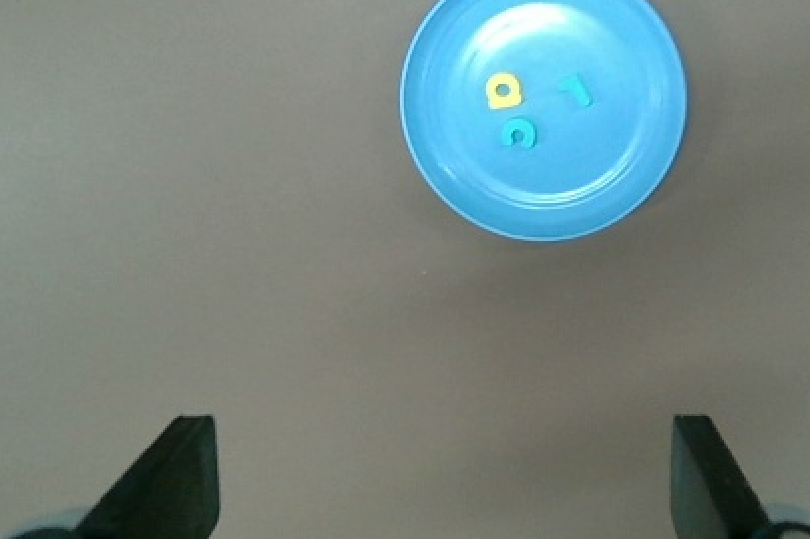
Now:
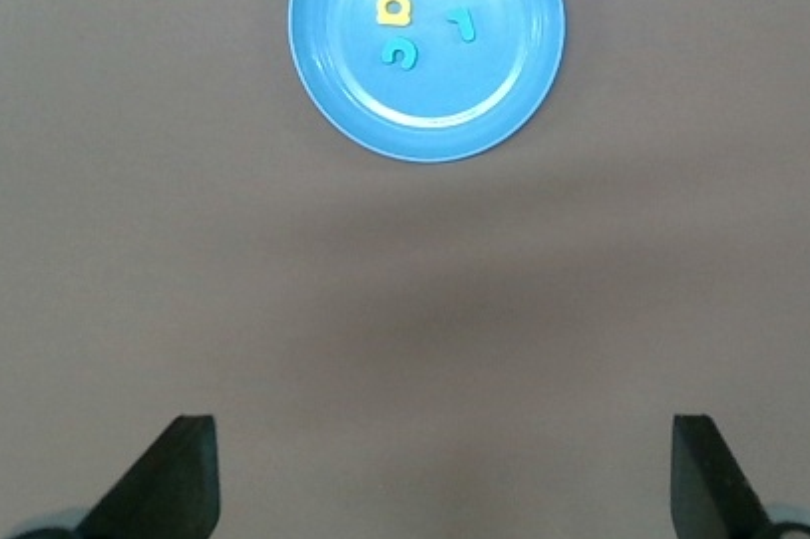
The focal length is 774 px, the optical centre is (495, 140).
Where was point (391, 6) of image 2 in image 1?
[500, 90]
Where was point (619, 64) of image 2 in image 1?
[749, 98]
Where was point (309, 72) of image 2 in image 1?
[432, 171]
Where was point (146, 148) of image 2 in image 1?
[293, 269]
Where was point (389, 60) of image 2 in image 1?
[509, 143]
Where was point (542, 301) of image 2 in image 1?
[713, 356]
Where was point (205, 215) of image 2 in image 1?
[361, 324]
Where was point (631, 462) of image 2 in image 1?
out of view
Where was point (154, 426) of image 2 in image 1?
[352, 530]
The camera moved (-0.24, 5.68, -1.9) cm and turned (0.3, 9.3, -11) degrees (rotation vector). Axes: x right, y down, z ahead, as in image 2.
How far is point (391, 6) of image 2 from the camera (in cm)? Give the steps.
In image 1: (500, 90)
Lens distortion: small
With the camera's turn undone = (500, 90) rotated by (-0.3, -9.3, 11) degrees = (383, 83)
Parallax in y = 83 - 6 = 77 px
Pixels from centre = 83 - 140 = -57 px
Depth = (focal length * move down - pixels from centre * move ahead) / parallax = (774 * 5.68 - (-57) * (-1.9)) / 77 = (4396.32 - 108.3) / 77 = 4288.02 / 77 = 55.7 cm
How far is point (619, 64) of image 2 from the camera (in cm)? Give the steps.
In image 1: (749, 98)
Lens distortion: small
With the camera's turn undone = (749, 98) rotated by (-0.3, -9.3, 11) degrees = (619, 139)
Parallax in y = 139 - 64 = 75 px
Pixels from centre = 139 - 140 = -1 px
Depth = (focal length * move down - pixels from centre * move ahead) / parallax = (774 * 5.68 - (-1) * (-1.9)) / 75 = (4396.32 - 1.9) / 75 = 4394.42 / 75 = 58.6 cm
